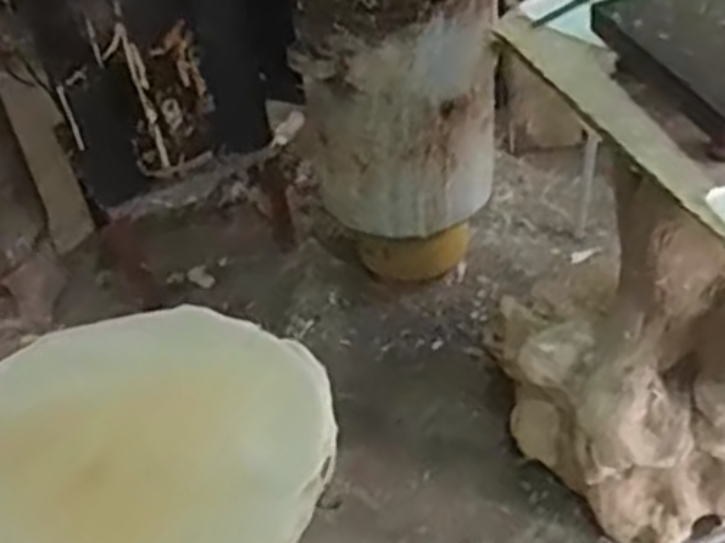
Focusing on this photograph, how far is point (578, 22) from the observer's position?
1507 mm

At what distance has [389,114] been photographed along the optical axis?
1.768m

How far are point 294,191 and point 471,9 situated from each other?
0.945 metres

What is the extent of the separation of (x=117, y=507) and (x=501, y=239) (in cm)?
160.7

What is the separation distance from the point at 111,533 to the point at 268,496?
0.132 metres

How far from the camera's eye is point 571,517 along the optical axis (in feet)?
5.385

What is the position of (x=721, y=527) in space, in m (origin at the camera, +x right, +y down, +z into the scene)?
(0.627, 0.449, 1.590)

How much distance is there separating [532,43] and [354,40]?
0.359 metres

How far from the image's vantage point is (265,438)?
774 millimetres

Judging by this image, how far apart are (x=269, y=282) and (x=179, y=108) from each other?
1.524 ft

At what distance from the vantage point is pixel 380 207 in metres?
1.900

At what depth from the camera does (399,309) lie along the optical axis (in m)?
2.047

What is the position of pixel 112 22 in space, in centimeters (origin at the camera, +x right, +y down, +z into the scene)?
(-50.1, -49.9, 193.3)

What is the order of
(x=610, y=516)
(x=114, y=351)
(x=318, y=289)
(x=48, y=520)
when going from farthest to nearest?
(x=318, y=289), (x=610, y=516), (x=114, y=351), (x=48, y=520)

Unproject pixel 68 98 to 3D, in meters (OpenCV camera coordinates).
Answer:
(-0.584, -0.342, 1.903)

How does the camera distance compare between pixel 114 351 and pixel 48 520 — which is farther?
pixel 114 351

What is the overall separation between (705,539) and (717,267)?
50.9cm

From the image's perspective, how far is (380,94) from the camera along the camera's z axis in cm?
174.3

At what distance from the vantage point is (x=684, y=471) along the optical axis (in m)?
1.602

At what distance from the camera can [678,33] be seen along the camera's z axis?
1.262 metres

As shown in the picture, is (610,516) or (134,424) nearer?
(134,424)

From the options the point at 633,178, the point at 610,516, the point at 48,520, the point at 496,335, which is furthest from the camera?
the point at 496,335

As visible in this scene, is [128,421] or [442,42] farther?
[442,42]
